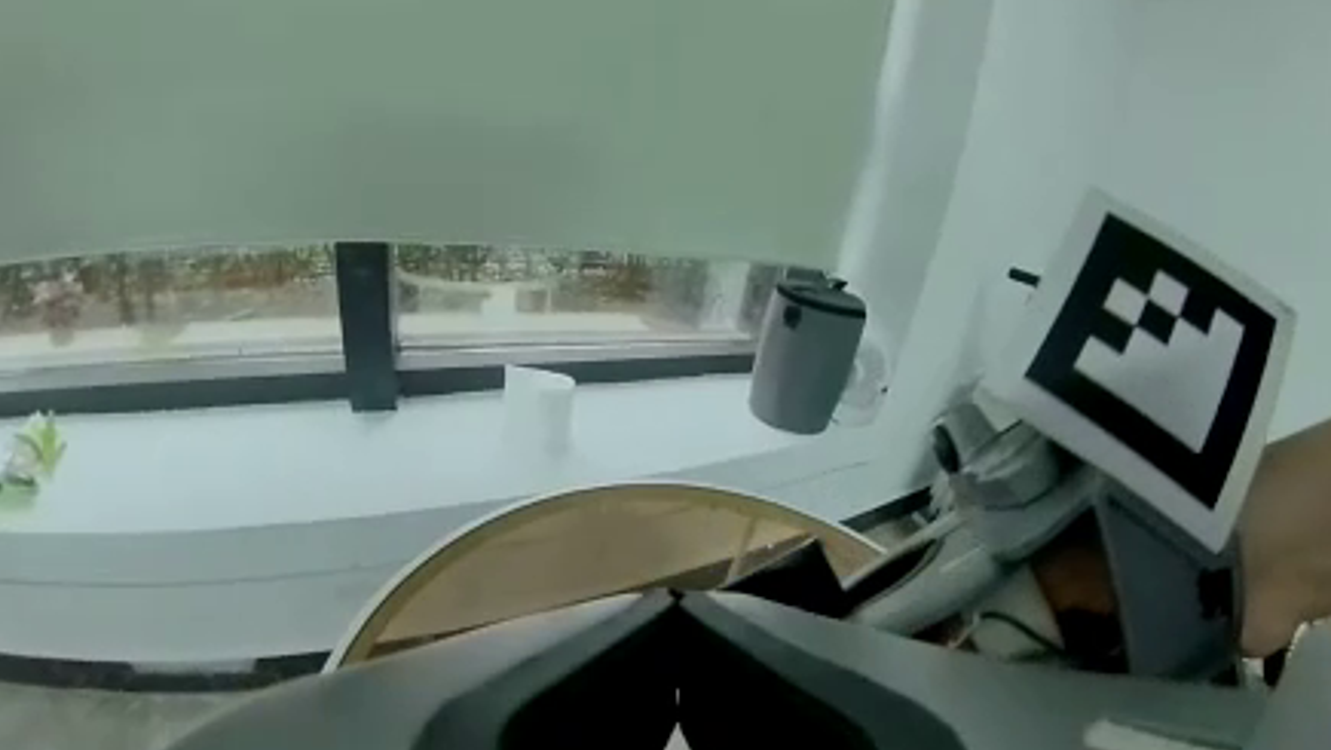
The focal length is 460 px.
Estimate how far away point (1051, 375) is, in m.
0.084
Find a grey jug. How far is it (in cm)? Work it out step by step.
Location: (800, 356)
Edges: (761, 341), (856, 365)
Size in the image = sqrt((856 - 761)^2 + (365 - 341)^2) = 98 px
Actual size: about 19.2 cm
Distance = focal length * actual size / size in the image = 460 * 19.2 / 98 = 90.1 cm
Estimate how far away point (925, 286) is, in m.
0.858
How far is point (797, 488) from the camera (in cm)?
93.9
